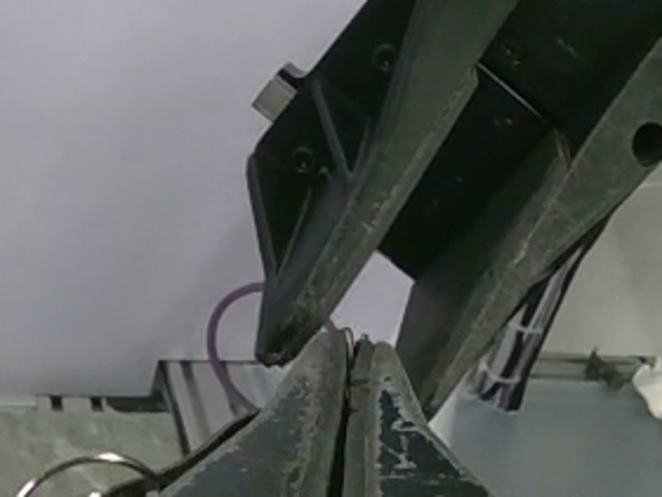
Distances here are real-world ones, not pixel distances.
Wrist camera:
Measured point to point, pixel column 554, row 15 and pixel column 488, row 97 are 0.02 m apart.
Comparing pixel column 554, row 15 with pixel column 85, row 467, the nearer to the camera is pixel column 554, row 15.
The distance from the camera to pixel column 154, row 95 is 0.72 m.
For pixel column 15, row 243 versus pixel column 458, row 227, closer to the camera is pixel column 458, row 227.
